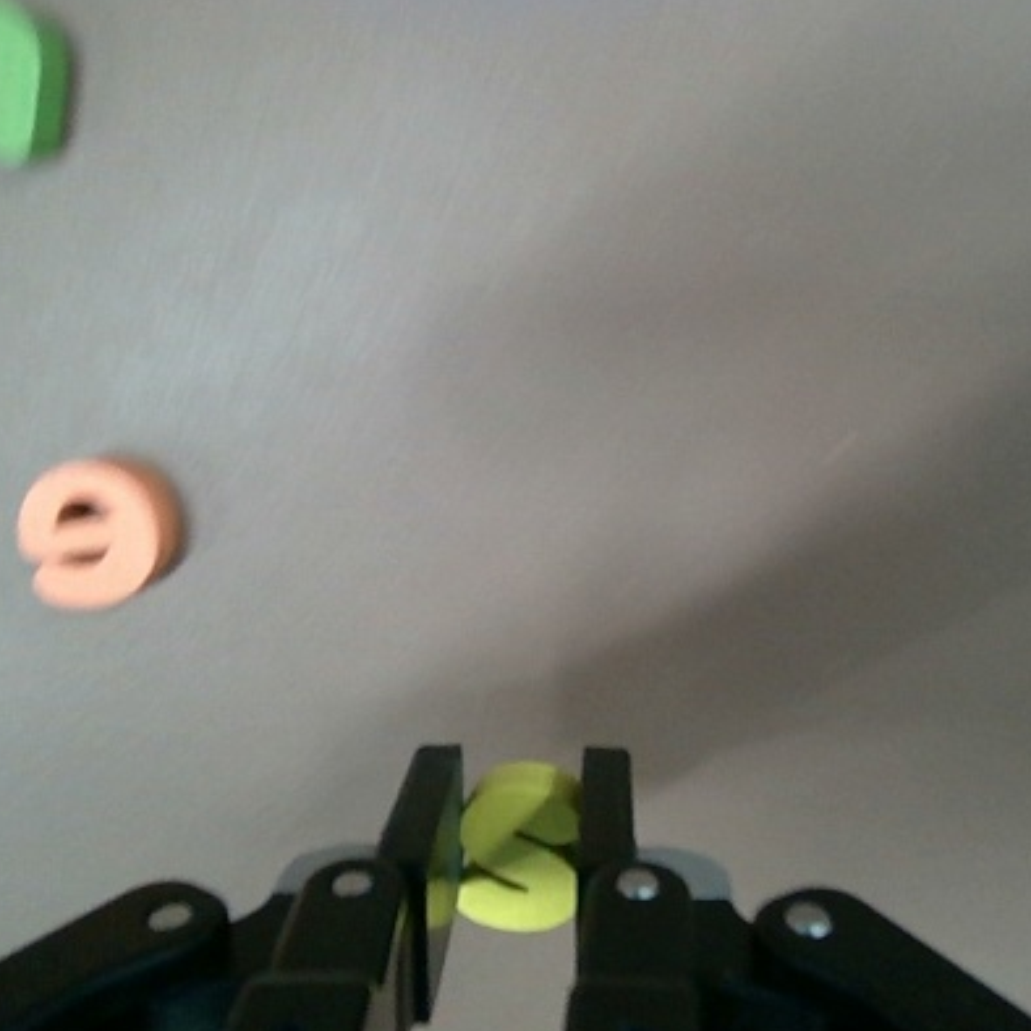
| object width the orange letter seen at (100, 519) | 0.028m |
